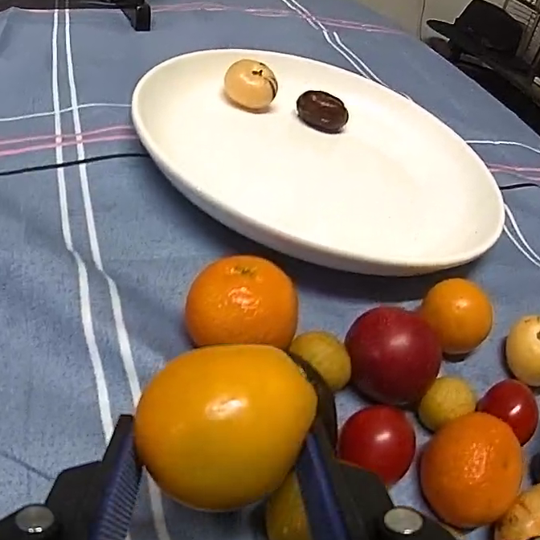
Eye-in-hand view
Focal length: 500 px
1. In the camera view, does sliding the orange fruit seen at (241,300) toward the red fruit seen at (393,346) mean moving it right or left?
Right.
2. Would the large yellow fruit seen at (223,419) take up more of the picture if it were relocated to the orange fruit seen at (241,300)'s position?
No.
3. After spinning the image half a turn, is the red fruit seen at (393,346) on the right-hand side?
No.
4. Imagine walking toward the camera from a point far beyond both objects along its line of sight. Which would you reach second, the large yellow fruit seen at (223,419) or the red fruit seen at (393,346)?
The large yellow fruit.
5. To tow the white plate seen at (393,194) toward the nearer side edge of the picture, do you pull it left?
No.
